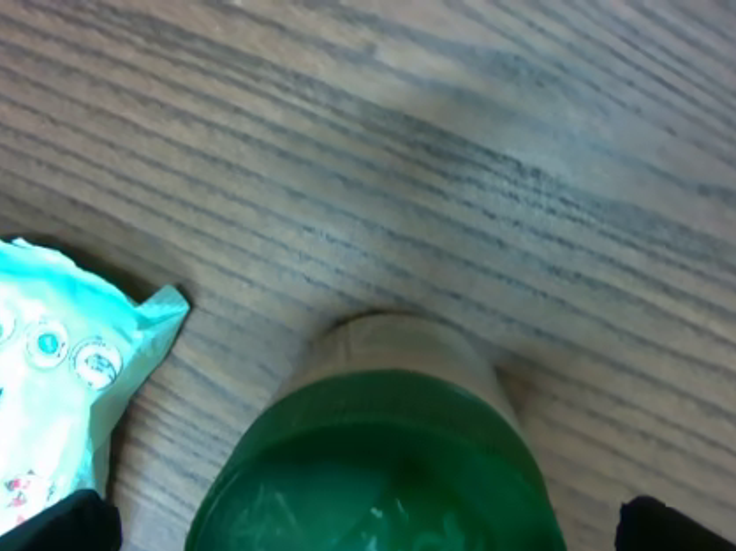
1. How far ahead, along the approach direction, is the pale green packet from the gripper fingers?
0.063 m
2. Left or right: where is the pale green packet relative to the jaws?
left
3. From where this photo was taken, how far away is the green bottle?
0.089 m
